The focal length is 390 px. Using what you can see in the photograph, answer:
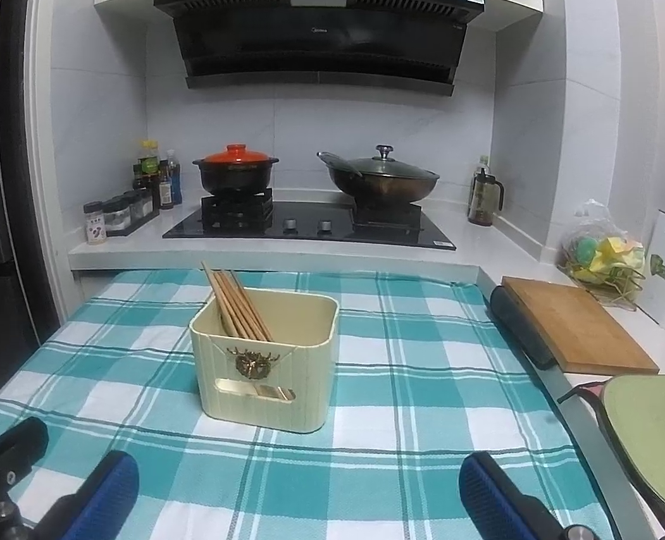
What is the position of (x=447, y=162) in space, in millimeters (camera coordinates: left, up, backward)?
(-416, 397, -1333)

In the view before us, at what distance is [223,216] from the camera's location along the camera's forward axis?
3.441 ft

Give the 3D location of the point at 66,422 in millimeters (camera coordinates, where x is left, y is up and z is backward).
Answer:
(346, -186, -390)

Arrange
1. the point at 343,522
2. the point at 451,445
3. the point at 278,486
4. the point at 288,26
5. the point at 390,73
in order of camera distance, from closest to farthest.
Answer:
the point at 343,522 < the point at 278,486 < the point at 451,445 < the point at 288,26 < the point at 390,73

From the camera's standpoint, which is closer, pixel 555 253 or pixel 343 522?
pixel 343 522

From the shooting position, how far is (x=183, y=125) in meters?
1.28

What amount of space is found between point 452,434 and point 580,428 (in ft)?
0.59

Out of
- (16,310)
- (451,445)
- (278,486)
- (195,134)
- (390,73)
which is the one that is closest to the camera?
(278,486)

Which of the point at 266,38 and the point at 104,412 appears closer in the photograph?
the point at 104,412

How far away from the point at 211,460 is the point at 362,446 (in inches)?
6.83

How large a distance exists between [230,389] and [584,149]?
99.2 centimetres

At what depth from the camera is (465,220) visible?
1290 millimetres

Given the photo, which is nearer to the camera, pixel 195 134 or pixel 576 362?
pixel 576 362

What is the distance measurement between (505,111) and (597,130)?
400mm

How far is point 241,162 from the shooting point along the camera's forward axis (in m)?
1.01

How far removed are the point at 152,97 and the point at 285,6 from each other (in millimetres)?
604

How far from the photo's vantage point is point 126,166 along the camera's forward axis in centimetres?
113.8

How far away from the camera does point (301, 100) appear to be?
126.4 centimetres

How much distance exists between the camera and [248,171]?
103.0 cm

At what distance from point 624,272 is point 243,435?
2.821 ft

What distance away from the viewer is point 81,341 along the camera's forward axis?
0.57 m

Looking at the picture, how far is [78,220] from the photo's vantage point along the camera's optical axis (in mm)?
884

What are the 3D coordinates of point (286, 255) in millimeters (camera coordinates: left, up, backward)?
(101, 33, -851)
